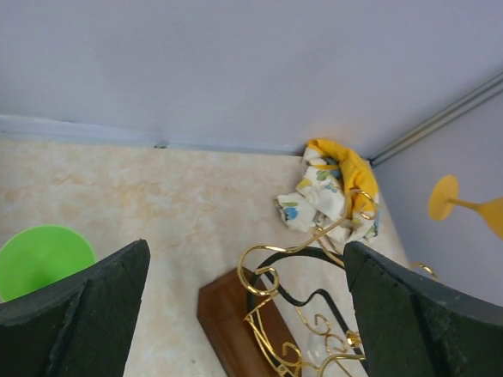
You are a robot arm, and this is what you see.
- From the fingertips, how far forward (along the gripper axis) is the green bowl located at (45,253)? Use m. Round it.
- 0.11 m ahead.
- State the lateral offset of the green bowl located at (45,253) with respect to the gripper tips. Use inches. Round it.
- 9 in left, roughly.
